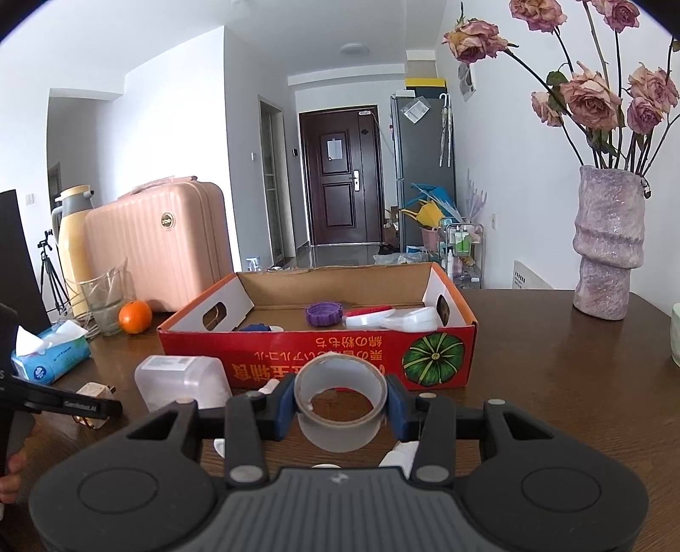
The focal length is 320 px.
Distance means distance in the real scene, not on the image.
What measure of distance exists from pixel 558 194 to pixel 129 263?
1234 mm

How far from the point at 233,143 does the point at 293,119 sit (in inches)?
75.40

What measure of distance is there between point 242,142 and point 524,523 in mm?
3230

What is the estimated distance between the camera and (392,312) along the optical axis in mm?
300

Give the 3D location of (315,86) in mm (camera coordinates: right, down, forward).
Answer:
(-374, -3249, 3839)

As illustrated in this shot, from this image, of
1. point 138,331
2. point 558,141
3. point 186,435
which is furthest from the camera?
point 558,141

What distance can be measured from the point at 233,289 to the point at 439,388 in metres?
0.34

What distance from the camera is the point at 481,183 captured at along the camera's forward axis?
1809mm

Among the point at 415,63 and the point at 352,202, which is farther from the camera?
the point at 352,202

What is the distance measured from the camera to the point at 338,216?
462.1 centimetres

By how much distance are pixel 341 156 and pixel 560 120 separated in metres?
4.35

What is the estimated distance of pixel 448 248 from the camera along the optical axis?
6.214 feet

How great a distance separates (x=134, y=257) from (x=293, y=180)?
3936 mm

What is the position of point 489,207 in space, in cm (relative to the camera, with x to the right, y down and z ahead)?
(89.3, -59.7, 169.3)

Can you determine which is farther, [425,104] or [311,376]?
[425,104]

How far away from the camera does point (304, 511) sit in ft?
0.15

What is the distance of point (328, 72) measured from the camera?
3.54m

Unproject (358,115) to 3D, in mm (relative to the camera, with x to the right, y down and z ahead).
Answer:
(259, -2762, 3970)

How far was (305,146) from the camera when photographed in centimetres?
427.2

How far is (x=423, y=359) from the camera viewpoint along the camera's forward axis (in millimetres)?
278

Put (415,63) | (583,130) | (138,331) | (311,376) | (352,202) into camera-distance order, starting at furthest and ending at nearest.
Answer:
1. (352,202)
2. (415,63)
3. (138,331)
4. (583,130)
5. (311,376)

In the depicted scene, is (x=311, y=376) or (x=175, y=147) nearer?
(x=311, y=376)

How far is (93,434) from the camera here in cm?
23.5
